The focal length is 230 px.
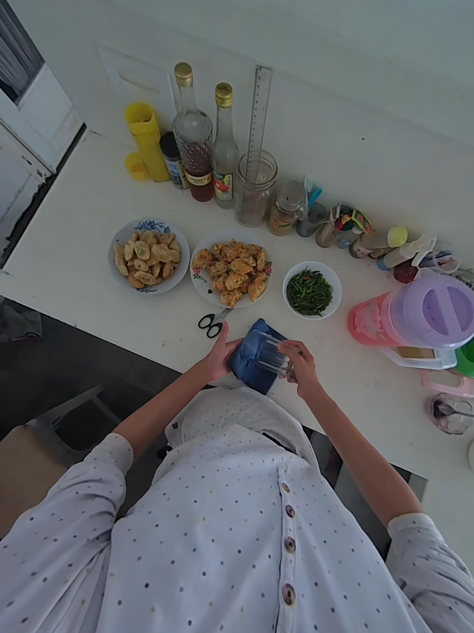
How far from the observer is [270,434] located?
0.36m

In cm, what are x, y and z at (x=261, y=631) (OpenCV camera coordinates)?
(1.6, 20.6, 15.0)

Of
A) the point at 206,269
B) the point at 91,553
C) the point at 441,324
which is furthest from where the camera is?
the point at 206,269

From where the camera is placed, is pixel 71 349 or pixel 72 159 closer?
pixel 72 159

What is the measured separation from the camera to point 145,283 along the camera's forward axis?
1.836 ft

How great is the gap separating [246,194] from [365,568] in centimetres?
62.4

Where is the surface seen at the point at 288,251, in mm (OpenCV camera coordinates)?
(144, -181, 638)

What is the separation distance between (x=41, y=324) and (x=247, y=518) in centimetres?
150.5

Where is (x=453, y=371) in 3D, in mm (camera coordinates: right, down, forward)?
(448, 113, 473)

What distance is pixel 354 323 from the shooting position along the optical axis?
0.56 metres

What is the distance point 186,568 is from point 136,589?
3.2 cm

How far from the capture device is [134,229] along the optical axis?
581mm

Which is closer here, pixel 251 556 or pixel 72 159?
pixel 251 556

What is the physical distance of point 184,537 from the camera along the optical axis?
0.575ft

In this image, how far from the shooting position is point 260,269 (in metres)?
0.57

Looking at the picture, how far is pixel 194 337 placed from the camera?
0.58 m

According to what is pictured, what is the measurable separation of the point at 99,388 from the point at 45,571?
1.22 m

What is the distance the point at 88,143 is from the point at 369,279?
84.9 cm

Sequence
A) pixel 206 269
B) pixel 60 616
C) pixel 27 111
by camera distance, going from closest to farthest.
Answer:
pixel 60 616 → pixel 206 269 → pixel 27 111

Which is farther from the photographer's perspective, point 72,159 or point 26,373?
point 26,373

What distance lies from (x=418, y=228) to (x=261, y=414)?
51.7cm

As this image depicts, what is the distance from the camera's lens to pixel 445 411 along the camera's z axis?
560 mm

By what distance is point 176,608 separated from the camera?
0.14 meters
